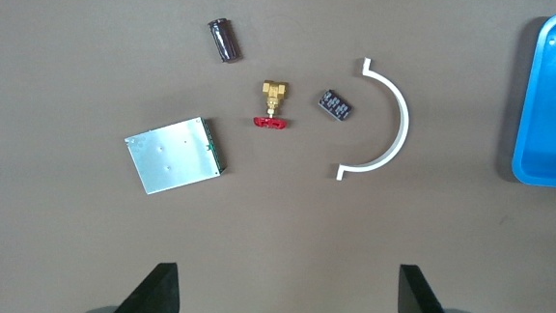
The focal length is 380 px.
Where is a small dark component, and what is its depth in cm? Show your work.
Location: (331, 101)
Edges: (322, 95), (347, 115)
Apparent span = sqrt((347 - 322)^2 + (115 - 95)^2) = 32 px
Real span: about 4.9 cm
Distance from the camera = focal length * real span / apparent span = 380 * 4.9 / 32 = 58.2 cm
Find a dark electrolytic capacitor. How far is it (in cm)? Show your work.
Location: (219, 26)
Edges: (218, 19), (232, 60)
Apparent span = sqrt((232 - 218)^2 + (60 - 19)^2) = 43 px
Real span: about 6.3 cm
Distance from the camera = focal length * real span / apparent span = 380 * 6.3 / 43 = 55.7 cm
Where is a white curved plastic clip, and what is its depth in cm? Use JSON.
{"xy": [403, 115], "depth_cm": 58.2}
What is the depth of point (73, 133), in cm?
62.5
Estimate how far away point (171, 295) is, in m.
0.144
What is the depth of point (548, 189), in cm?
62.9
